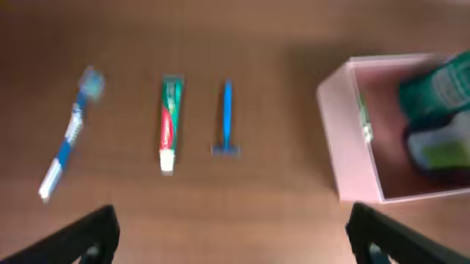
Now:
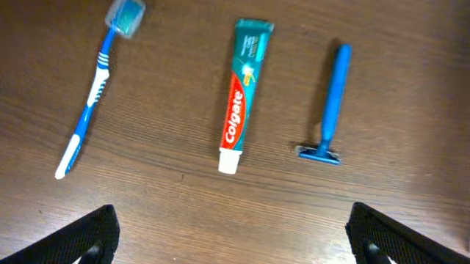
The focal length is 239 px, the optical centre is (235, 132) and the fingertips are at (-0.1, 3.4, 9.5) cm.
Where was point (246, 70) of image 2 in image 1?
[170, 105]
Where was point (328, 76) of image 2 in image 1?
[223, 101]
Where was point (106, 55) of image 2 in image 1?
[81, 108]
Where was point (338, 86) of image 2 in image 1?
[227, 104]
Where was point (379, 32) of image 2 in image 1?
[247, 71]
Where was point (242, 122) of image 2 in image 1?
[172, 134]
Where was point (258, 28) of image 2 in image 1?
[175, 79]
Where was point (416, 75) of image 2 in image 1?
[275, 93]
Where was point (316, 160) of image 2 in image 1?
[224, 154]
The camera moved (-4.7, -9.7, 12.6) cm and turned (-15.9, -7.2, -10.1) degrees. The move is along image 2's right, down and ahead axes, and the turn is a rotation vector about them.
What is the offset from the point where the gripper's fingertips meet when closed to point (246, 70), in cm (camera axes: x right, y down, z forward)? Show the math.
Match in image 1: (170, 105)
Lens distortion: small
Without the rotation = (170, 105) rotated by (15.9, 7.2, 10.1) degrees = (210, 26)
Shift in y = 26 - 70 = -44 px
Pixels from centre = 26 - 132 = -106 px
Depth = (focal length × move down - pixels from centre × move ahead) / shift = (239 × (-9.7) - (-106) × 12.6) / (-44) = (-2318.3 - (-1335.6)) / (-44) = -982.7 / (-44) = 22.3 cm
Right of the camera = (x - centre x) × depth / focal length = (246 - 235) × 22.3 / 239 = 1.0 cm
Down from the camera = (y - centre y) × depth / focal length = (70 - 132) × 22.3 / 239 = -5.8 cm
From the fingertips = (right, down, depth) - fingertips = (1.0, -5.8, 22.3) - (-0.1, 3.4, 9.5) = (1.1, -9.2, 12.8) cm
Between the fingers? no
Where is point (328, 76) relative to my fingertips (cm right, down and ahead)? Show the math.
Match in image 1: (223, 101)
Lens distortion: small
Without the rotation = (223, 101) rotated by (15.9, 7.2, 10.1) degrees = (266, 30)
Shift in x = 266 - 328 = -62 px
Pixels from centre = 266 - 235 = 31 px
Depth = (focal length × move right - pixels from centre × move ahead) / shift = (239 × (-4.7) - 31 × 12.6) / (-62) = (-1123.3 - 390.6) / (-62) = -1513.9 / (-62) = 24.4 cm
Right of the camera = (x - centre x) × depth / focal length = (328 - 235) × 24.4 / 239 = 9.5 cm
Down from the camera = (y - centre y) × depth / focal length = (76 - 132) × 24.4 / 239 = -5.7 cm
From the fingertips = (right, down, depth) - fingertips = (9.5, -5.7, 24.4) - (-0.1, 3.4, 9.5) = (9.6, -9.1, 14.9) cm
Between the fingers? no
